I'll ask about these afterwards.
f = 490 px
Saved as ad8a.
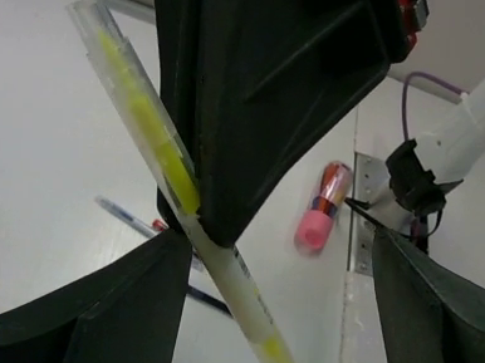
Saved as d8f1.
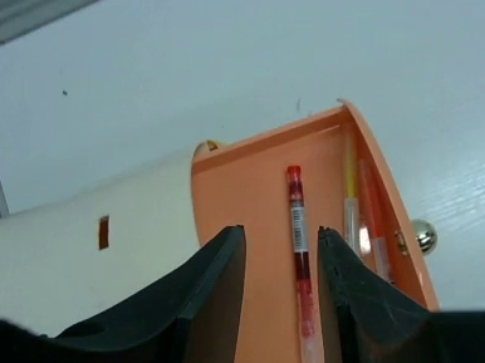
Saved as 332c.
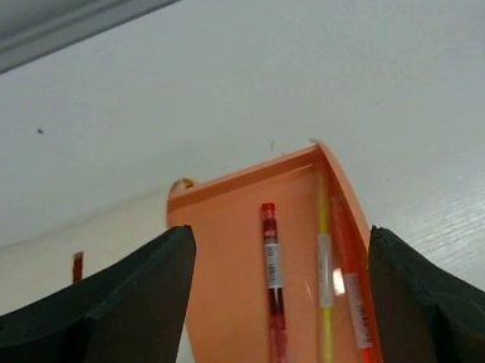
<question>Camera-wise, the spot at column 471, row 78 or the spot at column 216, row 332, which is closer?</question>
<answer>spot at column 216, row 332</answer>
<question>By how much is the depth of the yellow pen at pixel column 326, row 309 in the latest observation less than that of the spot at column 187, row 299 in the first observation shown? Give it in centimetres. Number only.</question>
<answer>26.3</answer>
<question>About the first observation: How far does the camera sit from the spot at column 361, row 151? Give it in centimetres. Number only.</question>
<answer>76.8</answer>
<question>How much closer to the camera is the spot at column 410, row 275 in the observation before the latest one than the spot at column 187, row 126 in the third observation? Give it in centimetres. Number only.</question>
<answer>30.8</answer>
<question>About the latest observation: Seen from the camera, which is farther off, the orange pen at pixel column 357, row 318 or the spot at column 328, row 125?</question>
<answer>spot at column 328, row 125</answer>
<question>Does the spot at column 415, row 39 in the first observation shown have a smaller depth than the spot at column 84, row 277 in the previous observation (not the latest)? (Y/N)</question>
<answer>Y</answer>
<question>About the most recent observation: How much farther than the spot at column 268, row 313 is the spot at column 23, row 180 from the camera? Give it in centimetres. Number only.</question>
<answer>26.5</answer>
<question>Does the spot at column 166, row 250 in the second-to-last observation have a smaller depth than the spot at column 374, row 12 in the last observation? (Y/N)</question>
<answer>Y</answer>
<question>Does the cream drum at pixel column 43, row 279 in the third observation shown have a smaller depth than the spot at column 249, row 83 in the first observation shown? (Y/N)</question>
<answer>N</answer>
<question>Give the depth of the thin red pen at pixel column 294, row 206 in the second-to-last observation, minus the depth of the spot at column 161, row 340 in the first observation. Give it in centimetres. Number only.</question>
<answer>19.6</answer>
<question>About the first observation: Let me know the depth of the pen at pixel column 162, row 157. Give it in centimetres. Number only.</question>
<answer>11.4</answer>
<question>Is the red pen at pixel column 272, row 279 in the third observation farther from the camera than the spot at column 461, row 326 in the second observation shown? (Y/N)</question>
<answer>Y</answer>
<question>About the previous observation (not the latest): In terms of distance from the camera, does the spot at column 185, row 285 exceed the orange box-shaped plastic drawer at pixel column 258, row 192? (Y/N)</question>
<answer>N</answer>
